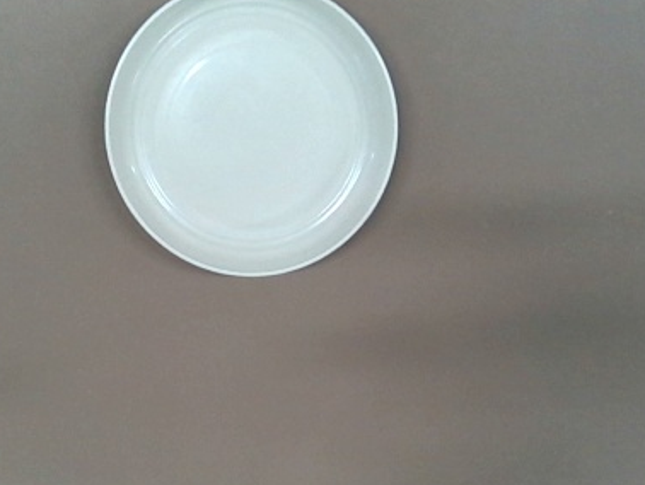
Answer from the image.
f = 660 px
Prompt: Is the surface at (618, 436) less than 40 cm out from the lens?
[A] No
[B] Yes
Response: [A] No

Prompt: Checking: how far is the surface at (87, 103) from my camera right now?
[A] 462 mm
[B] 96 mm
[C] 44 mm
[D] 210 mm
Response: [A] 462 mm

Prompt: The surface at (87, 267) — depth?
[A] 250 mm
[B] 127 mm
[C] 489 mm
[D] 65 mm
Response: [C] 489 mm

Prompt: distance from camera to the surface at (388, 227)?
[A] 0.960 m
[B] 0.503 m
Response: [B] 0.503 m

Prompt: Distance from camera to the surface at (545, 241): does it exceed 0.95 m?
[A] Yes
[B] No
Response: [B] No

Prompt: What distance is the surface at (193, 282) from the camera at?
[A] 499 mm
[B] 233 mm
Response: [A] 499 mm

